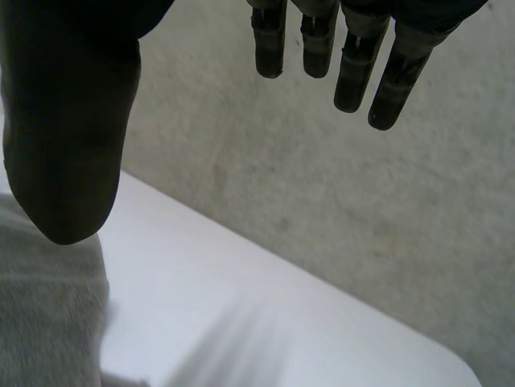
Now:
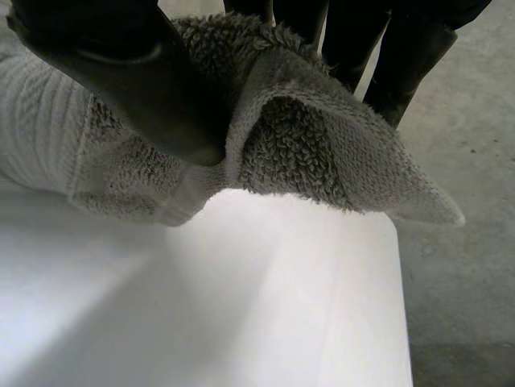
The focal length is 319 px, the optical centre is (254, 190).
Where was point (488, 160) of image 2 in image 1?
out of view
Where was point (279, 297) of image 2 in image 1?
out of view
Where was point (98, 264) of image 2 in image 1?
out of view
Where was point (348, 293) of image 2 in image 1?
out of view
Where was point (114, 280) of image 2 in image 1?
out of view
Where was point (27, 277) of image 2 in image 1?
out of view
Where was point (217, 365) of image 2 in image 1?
out of view
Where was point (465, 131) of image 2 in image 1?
[507, 249]
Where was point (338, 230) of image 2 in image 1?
out of view
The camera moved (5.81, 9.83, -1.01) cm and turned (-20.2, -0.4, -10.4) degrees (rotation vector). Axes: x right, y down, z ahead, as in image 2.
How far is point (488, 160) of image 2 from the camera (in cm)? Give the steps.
Match in image 1: out of view, so can't triangulate
Depth by eye ≈ 61.2 cm
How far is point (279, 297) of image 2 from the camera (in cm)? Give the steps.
Match in image 1: out of view, so can't triangulate
Depth by eye ≈ 33.4 cm
